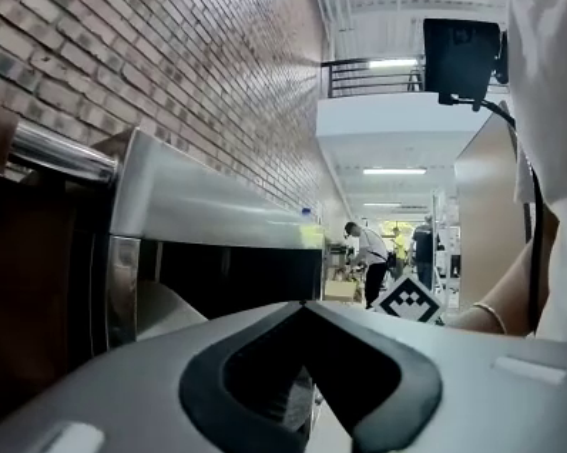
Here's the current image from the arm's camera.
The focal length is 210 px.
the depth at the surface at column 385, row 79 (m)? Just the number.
2.61
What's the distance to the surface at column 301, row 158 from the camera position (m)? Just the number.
2.24
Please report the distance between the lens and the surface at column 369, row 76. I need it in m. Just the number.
2.68
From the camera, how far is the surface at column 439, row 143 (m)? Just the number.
2.35
